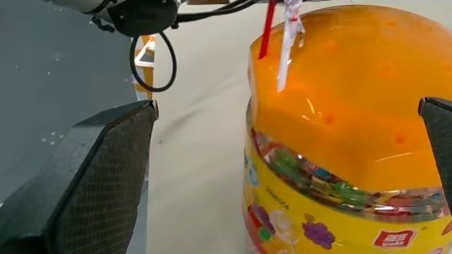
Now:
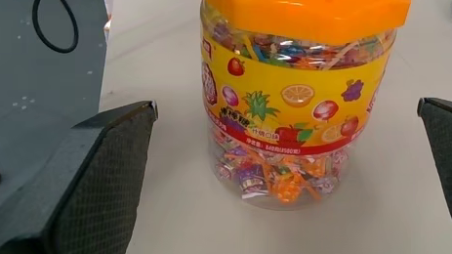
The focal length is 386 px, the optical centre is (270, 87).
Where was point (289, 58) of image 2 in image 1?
hidden
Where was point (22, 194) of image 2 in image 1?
on the gripper
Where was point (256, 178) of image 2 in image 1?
hidden
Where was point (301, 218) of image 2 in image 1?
out of view
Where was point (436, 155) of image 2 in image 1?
on the gripper
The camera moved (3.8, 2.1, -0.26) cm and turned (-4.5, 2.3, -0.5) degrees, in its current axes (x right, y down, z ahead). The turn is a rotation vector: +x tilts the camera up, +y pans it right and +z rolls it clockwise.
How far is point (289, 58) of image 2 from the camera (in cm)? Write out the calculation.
Same point in image 1: hidden, so can't triangulate
Estimated depth: about 22.9 cm
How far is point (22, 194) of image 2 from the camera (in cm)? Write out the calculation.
Same point in image 1: it moves with the camera, so can't triangulate
Estimated depth: about 6.0 cm
